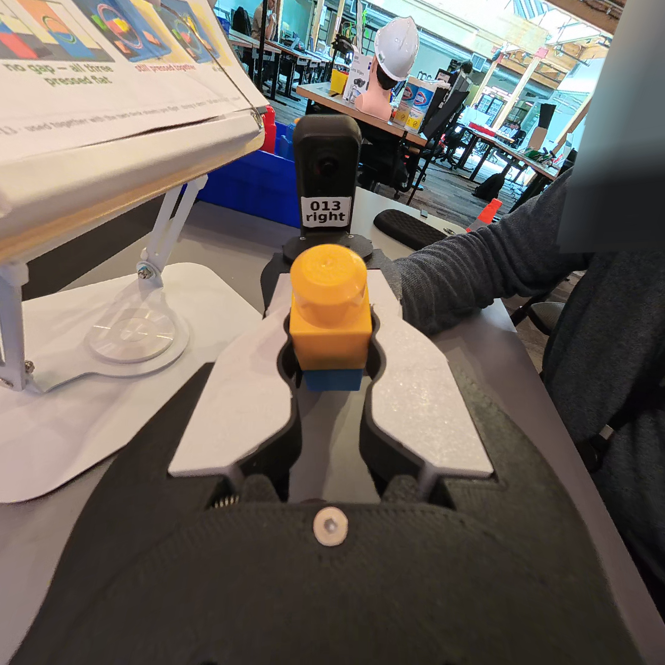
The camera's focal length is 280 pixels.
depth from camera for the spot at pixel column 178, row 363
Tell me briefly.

Somewhere near 9.7 inches.

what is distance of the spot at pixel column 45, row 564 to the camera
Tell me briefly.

Maybe 5.8 inches.

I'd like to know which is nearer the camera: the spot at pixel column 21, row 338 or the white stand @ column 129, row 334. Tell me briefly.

Pretty sure it's the spot at pixel column 21, row 338.

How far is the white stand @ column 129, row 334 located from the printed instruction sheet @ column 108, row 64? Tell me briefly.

Somewhere around 7.2 inches.

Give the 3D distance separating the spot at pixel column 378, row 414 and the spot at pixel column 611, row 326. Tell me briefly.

About 15.2 inches apart.

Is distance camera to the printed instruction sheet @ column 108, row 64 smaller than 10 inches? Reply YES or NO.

YES.

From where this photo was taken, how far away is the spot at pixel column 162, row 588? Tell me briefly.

Close to 1.7 inches.

